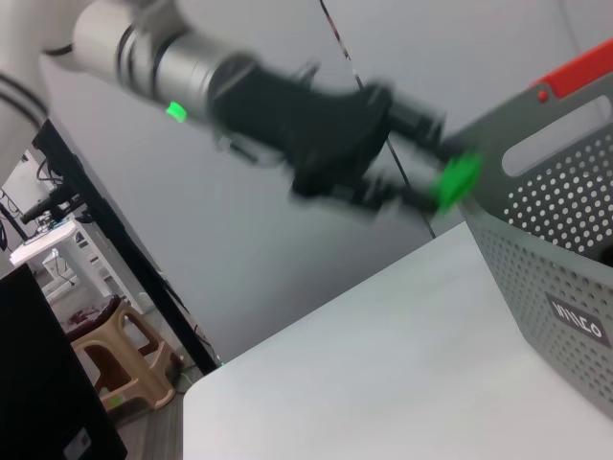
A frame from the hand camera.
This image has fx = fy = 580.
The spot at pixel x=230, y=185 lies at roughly 84.0 centimetres from the camera.
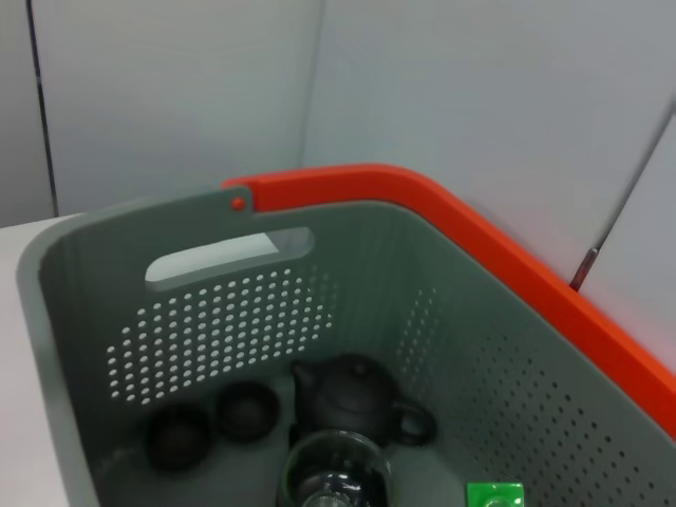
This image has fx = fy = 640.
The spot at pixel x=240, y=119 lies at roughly 76.2 centimetres from the camera.
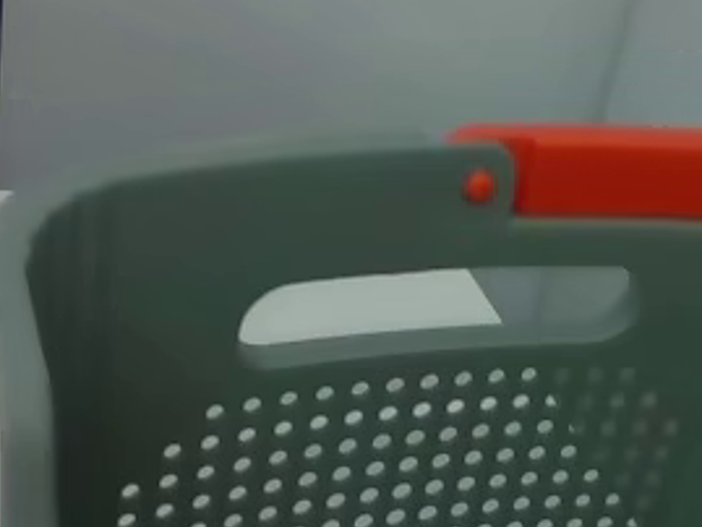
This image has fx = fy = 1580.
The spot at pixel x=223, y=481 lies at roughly 42.9 centimetres from the camera.
